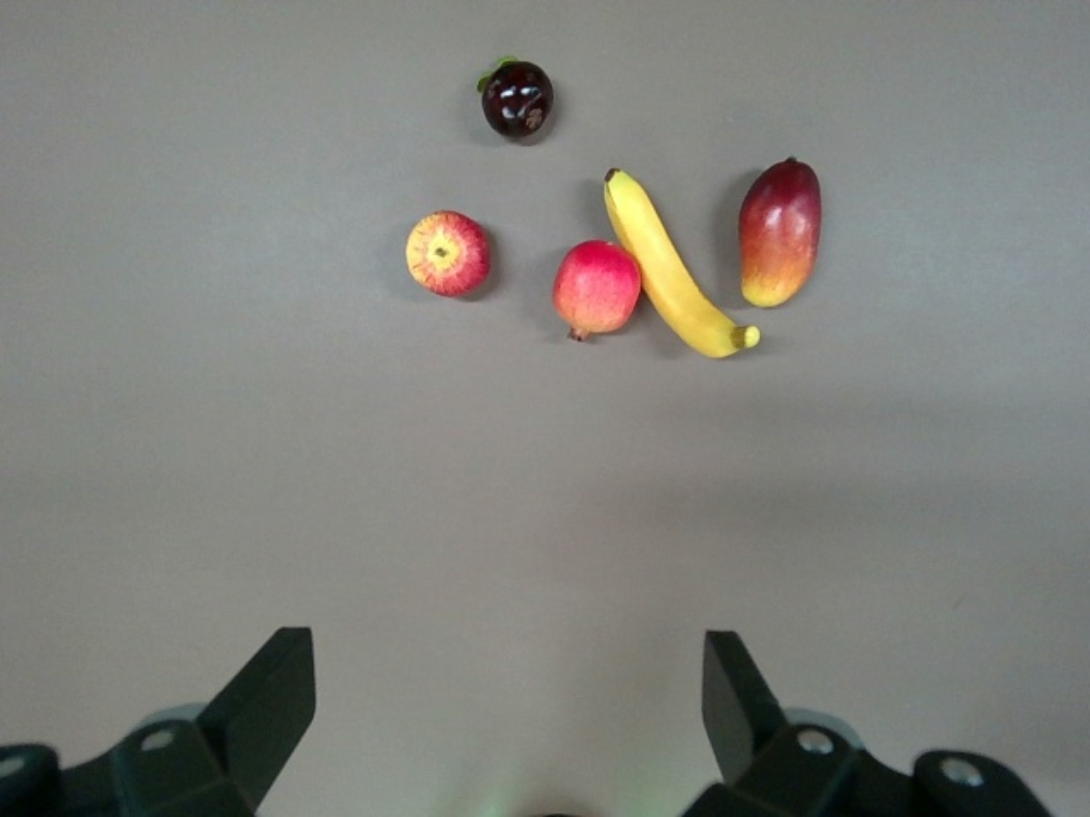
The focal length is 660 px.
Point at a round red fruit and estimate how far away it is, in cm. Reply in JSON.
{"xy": [596, 288], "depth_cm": 54.3}
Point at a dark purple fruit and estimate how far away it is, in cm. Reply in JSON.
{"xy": [516, 99], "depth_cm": 54.5}
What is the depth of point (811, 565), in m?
0.644
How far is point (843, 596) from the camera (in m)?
0.647
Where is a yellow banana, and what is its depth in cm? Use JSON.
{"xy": [673, 264], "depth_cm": 57.1}
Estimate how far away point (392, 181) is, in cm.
60.7
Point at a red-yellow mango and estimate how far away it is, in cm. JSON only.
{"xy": [780, 232], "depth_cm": 54.3}
